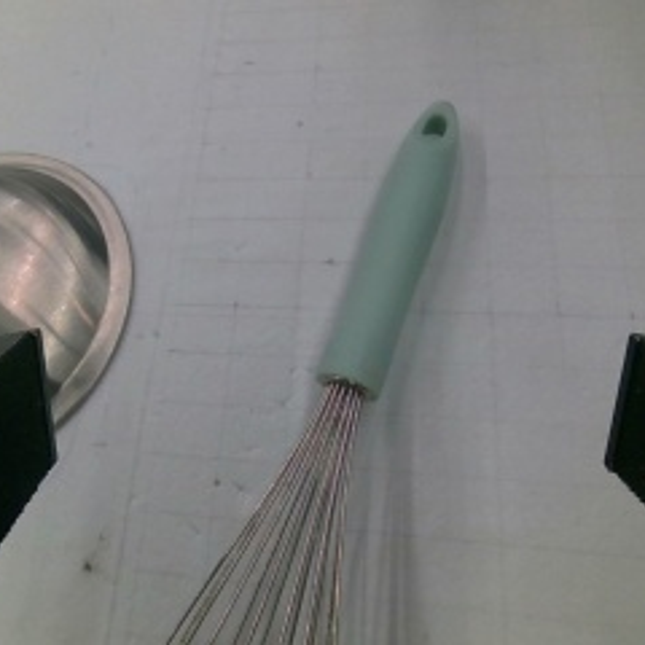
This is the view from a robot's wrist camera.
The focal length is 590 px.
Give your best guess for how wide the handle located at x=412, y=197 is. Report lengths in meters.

0.023 meters

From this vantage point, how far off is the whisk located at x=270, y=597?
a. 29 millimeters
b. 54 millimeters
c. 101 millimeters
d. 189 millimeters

d

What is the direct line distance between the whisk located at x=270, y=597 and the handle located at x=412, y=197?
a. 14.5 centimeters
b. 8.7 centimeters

a

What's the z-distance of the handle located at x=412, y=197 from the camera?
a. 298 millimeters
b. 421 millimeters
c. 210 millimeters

c

